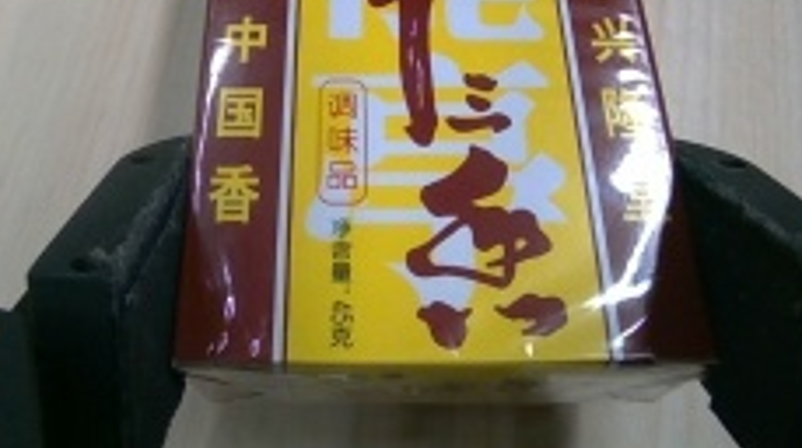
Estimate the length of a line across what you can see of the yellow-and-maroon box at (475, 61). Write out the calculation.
True span ≈ 5.1 cm
Opposite edges: (204, 61), (653, 61)
Apparent span = 653 - 204 = 449 px
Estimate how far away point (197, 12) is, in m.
0.142
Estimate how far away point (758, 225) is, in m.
0.072
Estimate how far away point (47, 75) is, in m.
0.136
